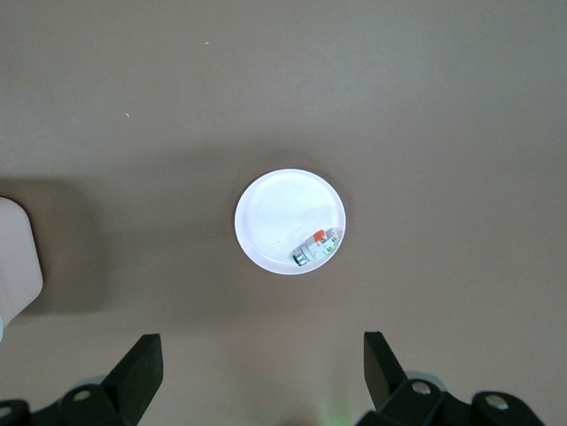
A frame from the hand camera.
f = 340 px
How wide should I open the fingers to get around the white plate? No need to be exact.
19 centimeters

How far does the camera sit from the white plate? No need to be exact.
58 centimeters

